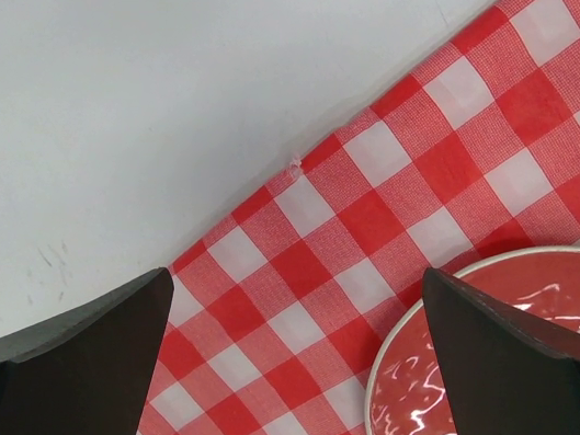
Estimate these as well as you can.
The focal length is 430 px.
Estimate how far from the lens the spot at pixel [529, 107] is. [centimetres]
24.3 cm
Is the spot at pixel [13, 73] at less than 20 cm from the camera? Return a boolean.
false
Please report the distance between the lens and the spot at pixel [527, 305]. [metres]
0.251 m
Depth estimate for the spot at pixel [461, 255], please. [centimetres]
26.1 cm
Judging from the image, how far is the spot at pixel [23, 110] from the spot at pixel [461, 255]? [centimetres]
32.1 cm
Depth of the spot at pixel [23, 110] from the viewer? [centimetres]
31.6 cm
